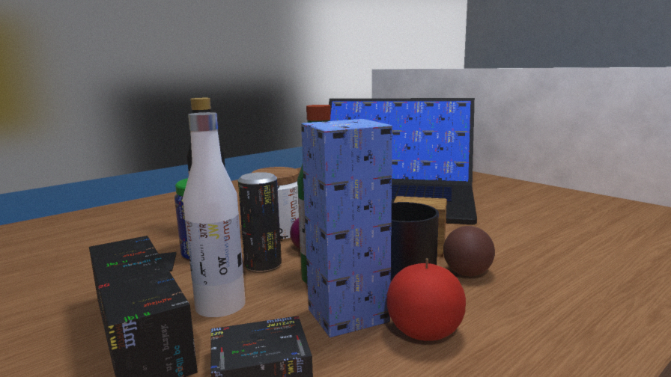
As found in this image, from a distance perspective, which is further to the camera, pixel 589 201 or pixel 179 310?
pixel 589 201

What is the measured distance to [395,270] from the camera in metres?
0.562

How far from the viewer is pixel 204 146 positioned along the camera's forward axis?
1.654 feet

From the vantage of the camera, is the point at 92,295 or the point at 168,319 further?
the point at 92,295

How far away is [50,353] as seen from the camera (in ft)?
1.570

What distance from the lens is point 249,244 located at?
25.24 inches

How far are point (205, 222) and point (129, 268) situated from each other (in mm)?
93

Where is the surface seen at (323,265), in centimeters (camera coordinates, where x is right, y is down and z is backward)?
(-1.2, 8.0, -48.4)

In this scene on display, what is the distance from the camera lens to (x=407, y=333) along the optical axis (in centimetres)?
47.1

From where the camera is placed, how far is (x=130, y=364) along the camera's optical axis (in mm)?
407

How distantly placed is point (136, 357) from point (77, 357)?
10.8cm

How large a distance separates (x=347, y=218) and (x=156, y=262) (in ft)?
0.721

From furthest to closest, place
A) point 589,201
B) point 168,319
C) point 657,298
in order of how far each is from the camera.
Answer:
point 589,201
point 657,298
point 168,319

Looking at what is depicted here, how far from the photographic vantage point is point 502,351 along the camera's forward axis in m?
0.465

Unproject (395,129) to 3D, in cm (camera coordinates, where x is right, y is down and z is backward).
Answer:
(14.2, -14.2, -111.5)

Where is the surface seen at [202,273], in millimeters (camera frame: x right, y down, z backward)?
(-150, 96, -527)

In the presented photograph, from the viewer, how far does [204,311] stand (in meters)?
0.541

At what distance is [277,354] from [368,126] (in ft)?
0.762

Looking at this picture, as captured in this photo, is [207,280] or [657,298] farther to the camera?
[657,298]

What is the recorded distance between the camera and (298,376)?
0.424m

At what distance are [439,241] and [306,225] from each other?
251mm

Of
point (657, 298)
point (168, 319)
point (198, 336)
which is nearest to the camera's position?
point (168, 319)

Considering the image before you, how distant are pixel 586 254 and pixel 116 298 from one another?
24.79 inches
